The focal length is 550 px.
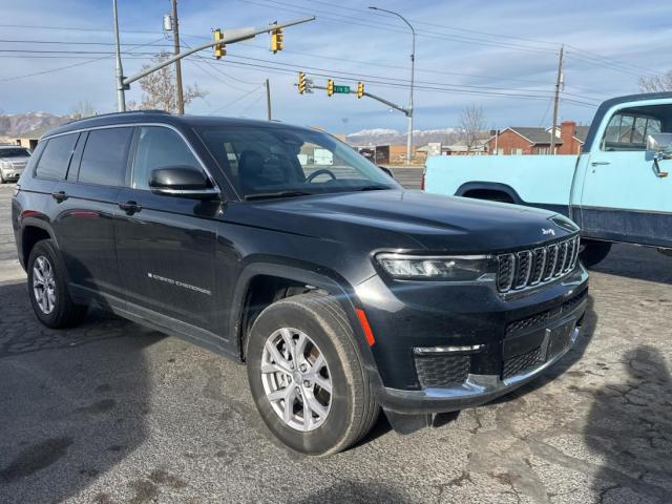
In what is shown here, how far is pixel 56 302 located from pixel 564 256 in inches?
164

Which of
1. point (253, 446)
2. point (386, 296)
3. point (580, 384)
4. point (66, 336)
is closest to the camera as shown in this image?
point (386, 296)

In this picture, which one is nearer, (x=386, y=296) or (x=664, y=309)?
(x=386, y=296)

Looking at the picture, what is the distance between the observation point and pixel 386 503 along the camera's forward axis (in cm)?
256

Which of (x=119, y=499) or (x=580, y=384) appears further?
(x=580, y=384)

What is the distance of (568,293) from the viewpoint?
3.09 metres

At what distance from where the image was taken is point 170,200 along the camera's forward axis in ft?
11.9

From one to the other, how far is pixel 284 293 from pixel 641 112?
16.6ft

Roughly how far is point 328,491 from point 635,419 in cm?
195

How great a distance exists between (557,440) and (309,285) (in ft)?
5.46

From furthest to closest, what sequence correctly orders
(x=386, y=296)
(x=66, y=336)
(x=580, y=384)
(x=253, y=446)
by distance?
(x=66, y=336)
(x=580, y=384)
(x=253, y=446)
(x=386, y=296)

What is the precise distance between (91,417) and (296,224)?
181 cm

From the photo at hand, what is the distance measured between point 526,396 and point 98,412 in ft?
9.04

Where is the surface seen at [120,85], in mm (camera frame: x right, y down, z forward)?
(-8213, -6335, 21125)

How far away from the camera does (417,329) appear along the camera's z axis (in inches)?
99.5

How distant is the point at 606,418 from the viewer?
3.35 m

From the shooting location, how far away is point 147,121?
398cm

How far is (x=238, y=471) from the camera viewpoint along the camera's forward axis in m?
2.83

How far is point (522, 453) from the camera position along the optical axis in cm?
298

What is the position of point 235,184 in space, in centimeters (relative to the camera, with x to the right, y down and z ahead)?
(-61, -41, 338)

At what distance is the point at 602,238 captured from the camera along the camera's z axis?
6.07 meters

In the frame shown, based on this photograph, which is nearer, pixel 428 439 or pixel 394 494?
pixel 394 494

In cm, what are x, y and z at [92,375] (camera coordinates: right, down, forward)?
(-177, 90, 405)
